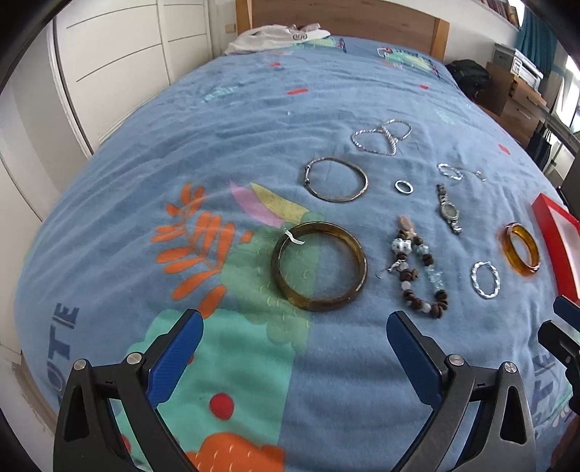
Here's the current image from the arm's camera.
the spot at column 423, row 292 z distance from camera - 161 mm.
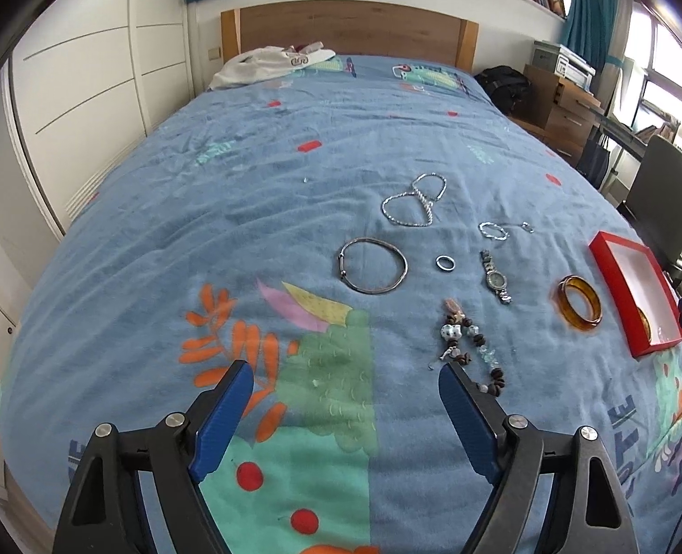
the spot at column 502, row 335 z distance from camera - 224 mm.
